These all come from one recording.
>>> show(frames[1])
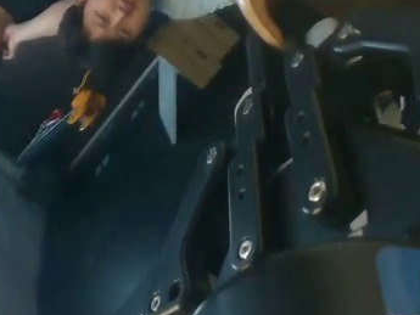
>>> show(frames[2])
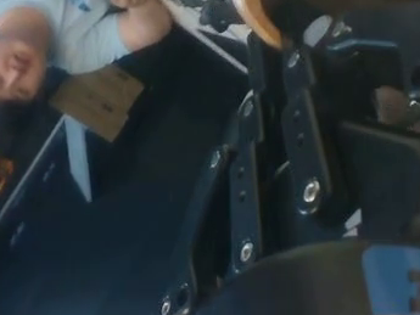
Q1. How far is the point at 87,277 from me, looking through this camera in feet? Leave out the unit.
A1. 9.2

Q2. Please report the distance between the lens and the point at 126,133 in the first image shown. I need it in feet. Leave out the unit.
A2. 12.4

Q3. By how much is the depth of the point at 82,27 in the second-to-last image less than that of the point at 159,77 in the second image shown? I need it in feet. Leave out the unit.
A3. 4.4

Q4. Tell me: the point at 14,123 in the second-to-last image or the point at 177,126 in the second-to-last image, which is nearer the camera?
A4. point at 177,126 in the second-to-last image

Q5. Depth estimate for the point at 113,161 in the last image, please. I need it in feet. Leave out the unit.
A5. 10.0

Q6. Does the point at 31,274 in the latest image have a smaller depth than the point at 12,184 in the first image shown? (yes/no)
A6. Yes.

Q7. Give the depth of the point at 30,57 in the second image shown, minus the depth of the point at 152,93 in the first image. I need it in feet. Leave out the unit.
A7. -7.2

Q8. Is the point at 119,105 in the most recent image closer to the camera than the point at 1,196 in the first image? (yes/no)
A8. Yes.

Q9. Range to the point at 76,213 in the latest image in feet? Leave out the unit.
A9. 10.5

